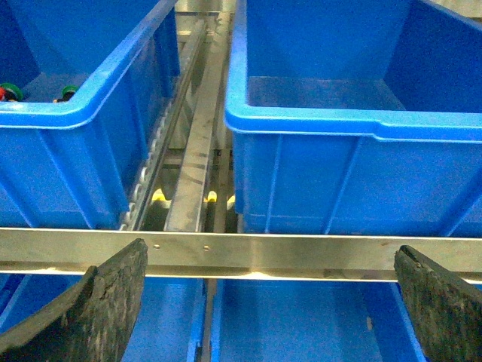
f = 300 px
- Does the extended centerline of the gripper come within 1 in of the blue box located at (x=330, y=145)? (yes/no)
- No.
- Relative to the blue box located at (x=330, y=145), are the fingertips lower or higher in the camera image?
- The fingertips are lower in the camera image.
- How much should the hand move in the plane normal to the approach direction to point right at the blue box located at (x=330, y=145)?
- The gripper should go 64 mm to the right and 25 mm down.
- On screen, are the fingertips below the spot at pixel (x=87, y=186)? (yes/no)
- Yes.
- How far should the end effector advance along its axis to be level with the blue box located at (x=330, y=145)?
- 151 mm more.
